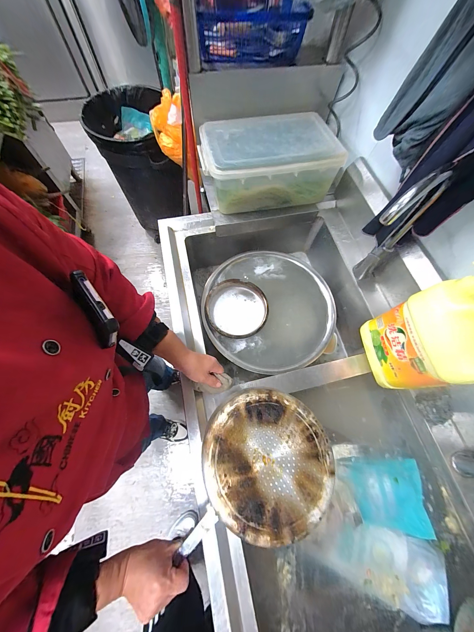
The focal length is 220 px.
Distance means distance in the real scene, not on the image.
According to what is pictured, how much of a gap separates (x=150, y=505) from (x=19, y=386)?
4.496ft

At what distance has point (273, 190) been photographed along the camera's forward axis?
2.347 feet

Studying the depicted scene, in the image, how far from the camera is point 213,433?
0.350 metres

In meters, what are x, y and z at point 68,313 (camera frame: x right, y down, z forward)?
(-0.169, -0.002, 0.219)

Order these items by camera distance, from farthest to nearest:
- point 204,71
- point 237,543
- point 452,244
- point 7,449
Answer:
point 204,71 → point 452,244 → point 237,543 → point 7,449

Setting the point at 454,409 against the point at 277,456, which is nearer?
the point at 277,456

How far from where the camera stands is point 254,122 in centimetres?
72.3

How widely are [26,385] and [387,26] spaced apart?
3.639 feet

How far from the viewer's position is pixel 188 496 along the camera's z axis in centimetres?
113.6

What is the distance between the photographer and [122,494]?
1.150 metres

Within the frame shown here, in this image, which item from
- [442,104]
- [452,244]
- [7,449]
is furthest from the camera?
[452,244]

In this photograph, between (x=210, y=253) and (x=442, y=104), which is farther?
(x=210, y=253)

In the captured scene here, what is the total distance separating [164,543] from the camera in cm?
37.8

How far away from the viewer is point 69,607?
291mm

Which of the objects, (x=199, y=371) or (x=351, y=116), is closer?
(x=199, y=371)

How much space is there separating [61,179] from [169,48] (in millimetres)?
1082

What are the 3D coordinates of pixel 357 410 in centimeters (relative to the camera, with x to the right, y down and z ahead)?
(40.8, 32.0, 74.4)

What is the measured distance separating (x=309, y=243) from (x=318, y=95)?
1.573 ft

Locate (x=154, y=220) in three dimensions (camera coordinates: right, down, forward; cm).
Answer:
(-54.6, -63.0, 144.5)

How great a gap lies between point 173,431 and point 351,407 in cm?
90.7

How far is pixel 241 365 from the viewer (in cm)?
70.2

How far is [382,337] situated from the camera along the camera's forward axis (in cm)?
54.9

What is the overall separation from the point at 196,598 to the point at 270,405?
1.084 meters
